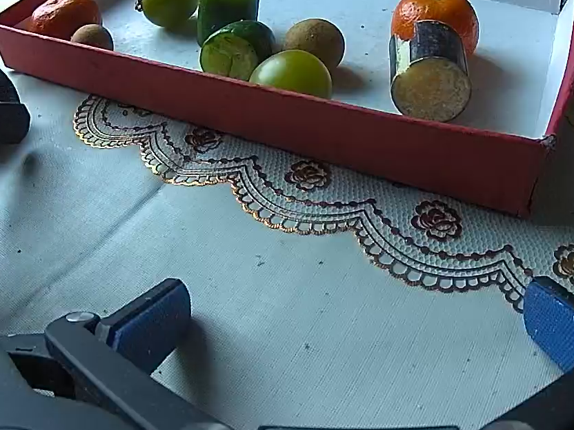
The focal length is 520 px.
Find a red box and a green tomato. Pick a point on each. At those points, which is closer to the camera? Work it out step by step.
Red box: pixel (483, 166), depth ≈ 17.2 cm
Green tomato: pixel (292, 69), depth ≈ 20.0 cm
Depths: 17.2 < 20.0
Answer: red box
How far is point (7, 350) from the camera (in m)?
0.07
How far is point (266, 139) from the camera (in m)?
0.21
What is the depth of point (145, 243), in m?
0.17
